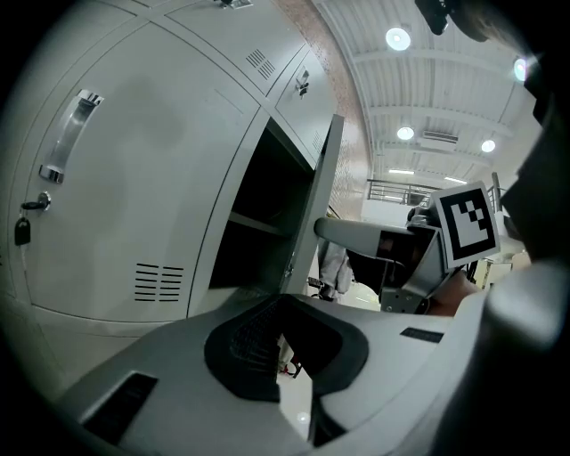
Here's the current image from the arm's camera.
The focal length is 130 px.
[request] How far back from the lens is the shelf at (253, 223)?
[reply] 32.5 centimetres, roughly.
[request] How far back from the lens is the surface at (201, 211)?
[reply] 17.7 centimetres, roughly.
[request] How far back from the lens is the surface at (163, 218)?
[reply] 13.8 centimetres, roughly.
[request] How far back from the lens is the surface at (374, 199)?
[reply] 433.8 centimetres, roughly.
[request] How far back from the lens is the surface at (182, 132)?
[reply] 13.0 centimetres, roughly.
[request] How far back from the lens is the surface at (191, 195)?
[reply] 16.2 centimetres, roughly.
